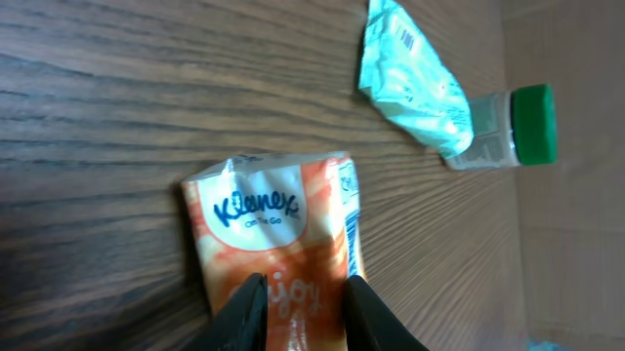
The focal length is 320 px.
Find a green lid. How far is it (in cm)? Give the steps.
Pixel: (534, 130)
Endpoints: (530, 86), (537, 164)
Apparent size = √((537 - 530)² + (164 - 86)²) = 78 px
Physical size ≈ 6.2 cm
Distance = focal length · physical size / apparent size = 320 · 6.2 / 78 = 25.4 cm
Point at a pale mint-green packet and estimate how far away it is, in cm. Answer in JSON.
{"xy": [411, 87], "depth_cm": 19.8}
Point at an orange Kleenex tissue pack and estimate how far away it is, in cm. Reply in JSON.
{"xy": [271, 201], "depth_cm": 9.7}
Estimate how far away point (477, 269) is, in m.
0.363
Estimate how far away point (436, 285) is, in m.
0.272
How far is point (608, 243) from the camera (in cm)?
50.5
